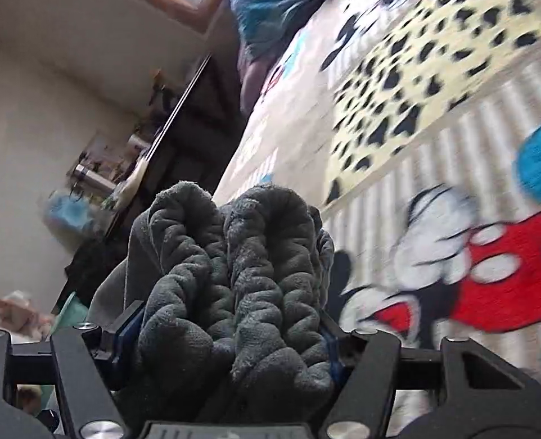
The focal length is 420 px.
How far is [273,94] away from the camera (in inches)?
41.86

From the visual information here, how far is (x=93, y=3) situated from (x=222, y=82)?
812 millimetres

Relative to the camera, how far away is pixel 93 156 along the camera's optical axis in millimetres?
1979

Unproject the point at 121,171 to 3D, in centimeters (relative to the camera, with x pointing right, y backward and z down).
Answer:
(-72.9, -196.0, -23.8)

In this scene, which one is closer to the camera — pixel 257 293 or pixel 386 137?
pixel 257 293

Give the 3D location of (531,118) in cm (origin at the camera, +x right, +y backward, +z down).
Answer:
(17.6, -23.6, -6.5)

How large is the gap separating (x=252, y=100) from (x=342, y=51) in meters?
0.850

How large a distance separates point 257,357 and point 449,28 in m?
0.419

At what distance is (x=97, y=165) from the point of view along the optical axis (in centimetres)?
192.3

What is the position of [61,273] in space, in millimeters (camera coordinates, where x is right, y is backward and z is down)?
(-940, -1724, 250)

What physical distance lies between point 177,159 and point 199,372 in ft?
7.756

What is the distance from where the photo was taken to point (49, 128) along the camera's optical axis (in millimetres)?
2015

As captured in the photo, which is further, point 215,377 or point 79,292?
point 79,292

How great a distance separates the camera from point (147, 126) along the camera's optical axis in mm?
2119

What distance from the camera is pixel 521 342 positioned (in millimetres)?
177

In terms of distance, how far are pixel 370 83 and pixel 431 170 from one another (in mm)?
247

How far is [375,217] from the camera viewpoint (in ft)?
1.179

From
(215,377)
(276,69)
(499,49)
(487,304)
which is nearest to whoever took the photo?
(215,377)

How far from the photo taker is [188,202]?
0.132m

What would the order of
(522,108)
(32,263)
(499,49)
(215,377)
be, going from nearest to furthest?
(215,377) < (522,108) < (499,49) < (32,263)

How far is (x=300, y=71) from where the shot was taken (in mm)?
917

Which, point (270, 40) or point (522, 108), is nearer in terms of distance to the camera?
point (522, 108)

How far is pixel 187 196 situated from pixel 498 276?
7.06 inches
